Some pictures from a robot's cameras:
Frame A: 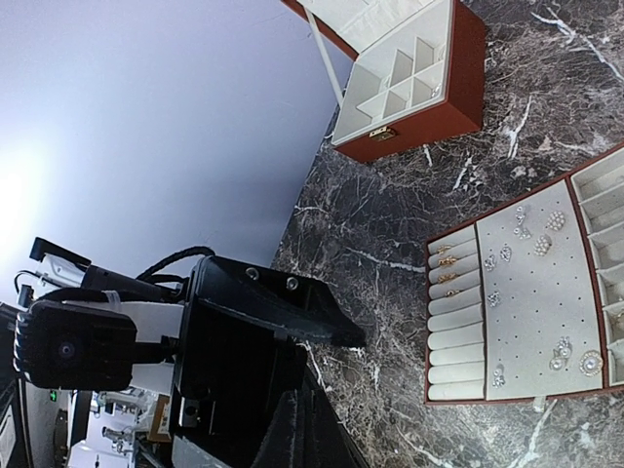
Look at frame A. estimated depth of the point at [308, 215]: 63.6 centimeters
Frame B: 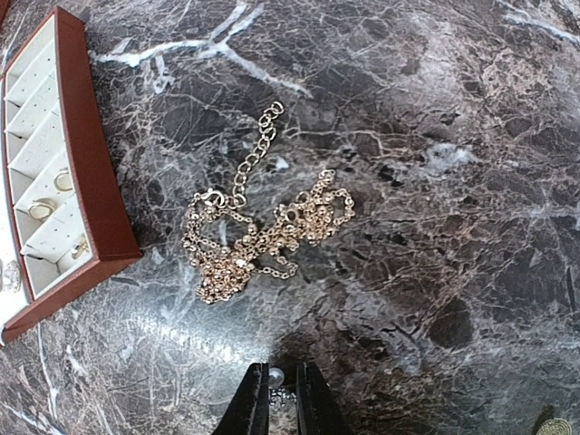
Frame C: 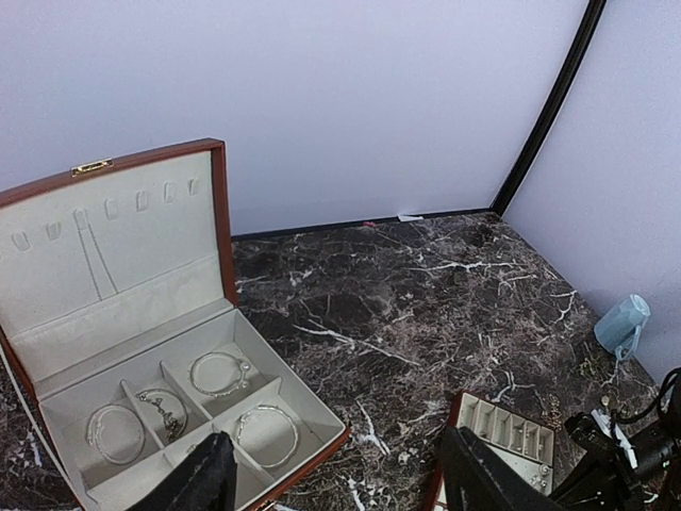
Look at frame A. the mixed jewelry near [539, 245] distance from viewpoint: 19.3 centimeters
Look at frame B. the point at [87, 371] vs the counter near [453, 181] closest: the counter near [453, 181]
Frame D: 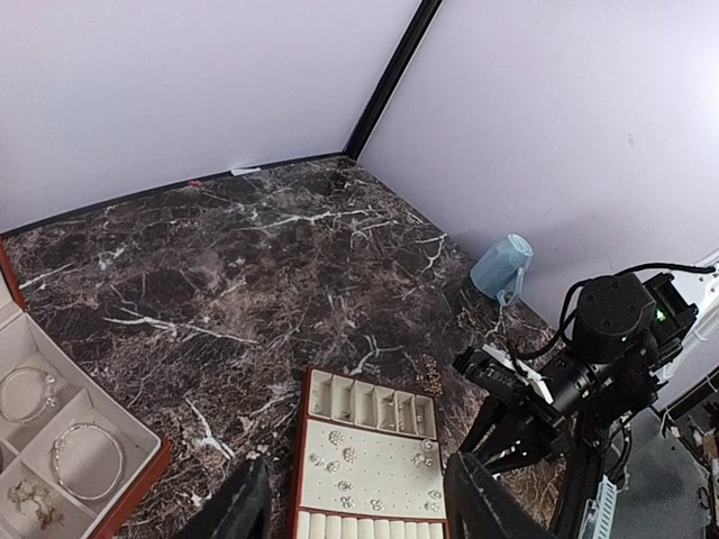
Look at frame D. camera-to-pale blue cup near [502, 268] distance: 65.3 centimeters
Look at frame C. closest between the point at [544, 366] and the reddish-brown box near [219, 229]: the reddish-brown box near [219, 229]
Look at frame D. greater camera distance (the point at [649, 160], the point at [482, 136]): the point at [482, 136]
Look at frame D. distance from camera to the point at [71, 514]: 20.1 centimeters
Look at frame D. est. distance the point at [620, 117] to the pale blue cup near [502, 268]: 38.4 centimeters
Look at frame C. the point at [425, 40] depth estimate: 49.1 centimeters
